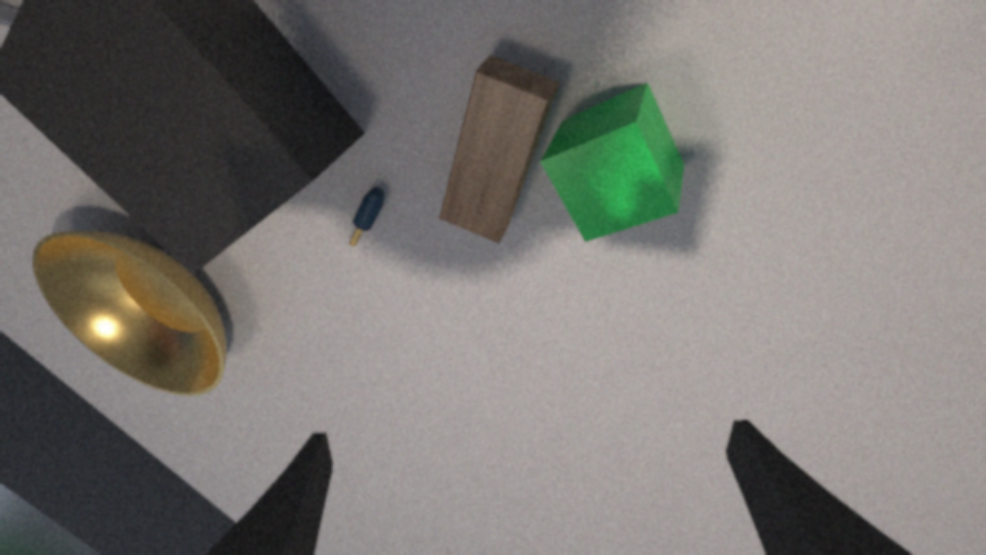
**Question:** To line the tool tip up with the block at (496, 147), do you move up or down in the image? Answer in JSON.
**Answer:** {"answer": "up"}

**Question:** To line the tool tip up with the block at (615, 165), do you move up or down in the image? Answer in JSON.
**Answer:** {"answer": "up"}

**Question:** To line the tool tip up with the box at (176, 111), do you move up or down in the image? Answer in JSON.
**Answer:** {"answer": "up"}

